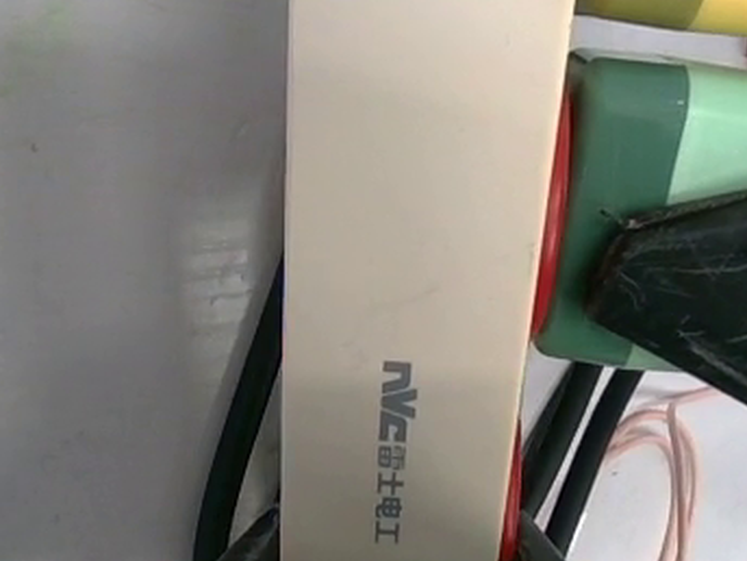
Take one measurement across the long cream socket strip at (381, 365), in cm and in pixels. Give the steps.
True size ≈ 2.8 cm
Edges: (285, 363), (522, 369)
Size in pixels = √((522 - 285)² + (369 - 363)²) = 237 px
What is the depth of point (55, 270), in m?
0.143
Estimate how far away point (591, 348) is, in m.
0.120
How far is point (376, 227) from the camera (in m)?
0.092
